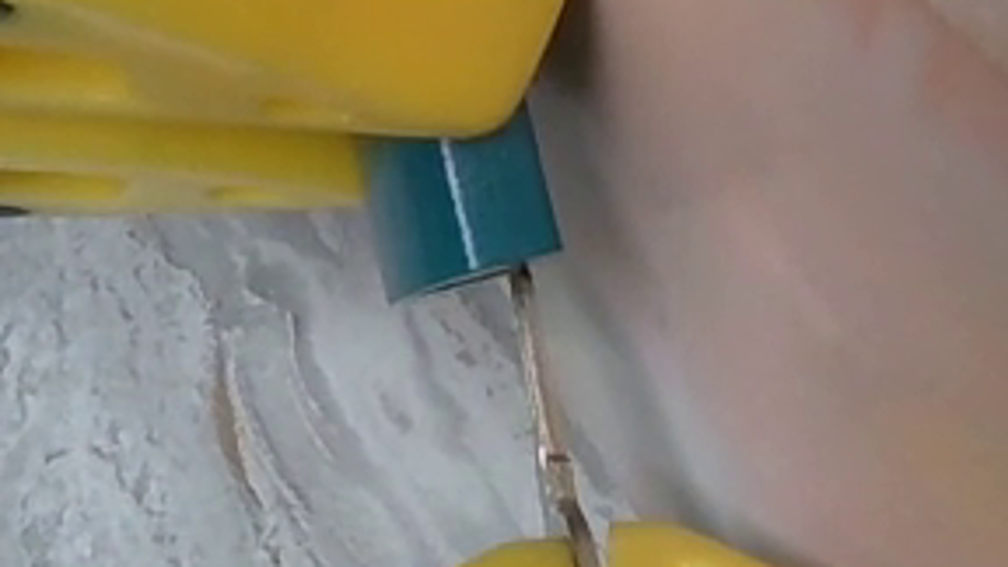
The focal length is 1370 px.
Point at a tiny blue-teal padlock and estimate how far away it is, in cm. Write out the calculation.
Position in the image: (463, 211)
Edge pixels: (375, 224), (546, 186)
Apparent size = √((546 - 375)² + (224 - 186)²) = 175 px
Physical size ≈ 1.3 cm
Depth = focal length × physical size / apparent size = 1370 × 1.3 / 175 = 10.2 cm
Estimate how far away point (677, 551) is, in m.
0.086
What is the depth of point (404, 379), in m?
0.192
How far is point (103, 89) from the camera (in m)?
0.078
